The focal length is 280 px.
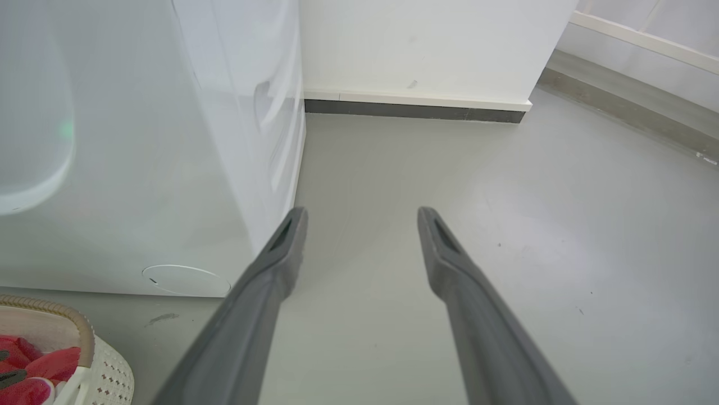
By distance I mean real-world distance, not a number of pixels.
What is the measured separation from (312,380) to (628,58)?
162.1 centimetres

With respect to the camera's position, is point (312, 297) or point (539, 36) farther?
point (539, 36)

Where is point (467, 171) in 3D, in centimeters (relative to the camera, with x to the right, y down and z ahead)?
(28.8, -7.6, 74.0)

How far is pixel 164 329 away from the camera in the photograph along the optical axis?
0.428 m

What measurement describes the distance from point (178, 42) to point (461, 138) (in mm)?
798

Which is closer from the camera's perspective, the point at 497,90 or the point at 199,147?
the point at 199,147

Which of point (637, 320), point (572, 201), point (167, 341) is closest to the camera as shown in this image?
point (167, 341)

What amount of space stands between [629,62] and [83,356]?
5.888ft

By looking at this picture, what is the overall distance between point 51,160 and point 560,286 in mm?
755

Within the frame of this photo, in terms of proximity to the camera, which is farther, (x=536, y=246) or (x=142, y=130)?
(x=536, y=246)

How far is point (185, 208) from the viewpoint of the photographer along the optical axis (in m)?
0.268

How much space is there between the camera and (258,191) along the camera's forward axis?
0.327 m

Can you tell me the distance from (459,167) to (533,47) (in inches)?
14.79

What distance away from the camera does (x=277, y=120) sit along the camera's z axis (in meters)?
0.420

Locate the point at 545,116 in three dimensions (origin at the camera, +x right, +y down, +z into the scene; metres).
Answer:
(0.650, -0.291, 0.955)

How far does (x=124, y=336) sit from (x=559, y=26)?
3.711 feet

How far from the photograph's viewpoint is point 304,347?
430 millimetres

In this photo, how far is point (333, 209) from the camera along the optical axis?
2.054ft

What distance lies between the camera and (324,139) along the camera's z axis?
0.798 meters

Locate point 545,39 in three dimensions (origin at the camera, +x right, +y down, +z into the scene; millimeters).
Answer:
(492, -423, 714)

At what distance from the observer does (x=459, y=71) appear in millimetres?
779

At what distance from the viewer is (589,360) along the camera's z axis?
0.437m

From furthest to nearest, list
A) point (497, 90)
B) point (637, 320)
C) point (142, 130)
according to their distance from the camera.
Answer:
point (497, 90)
point (637, 320)
point (142, 130)
